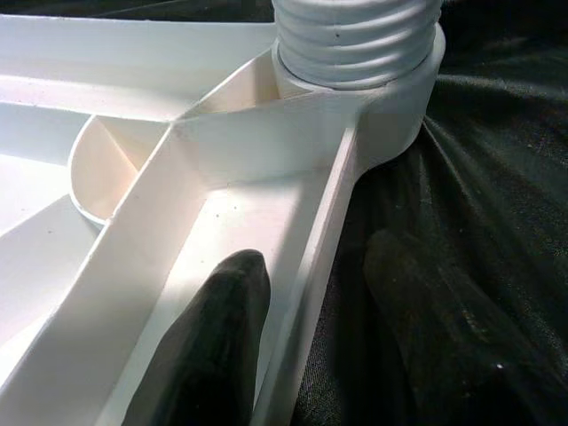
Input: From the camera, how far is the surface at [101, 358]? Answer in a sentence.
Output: The depth is 4.1 inches.
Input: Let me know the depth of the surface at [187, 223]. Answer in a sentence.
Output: It's 5.6 inches away.
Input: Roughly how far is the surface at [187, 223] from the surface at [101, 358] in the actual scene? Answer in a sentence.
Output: It's about 2.2 inches.
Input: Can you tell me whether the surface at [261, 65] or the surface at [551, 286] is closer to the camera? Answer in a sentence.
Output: The surface at [551, 286] is closest.
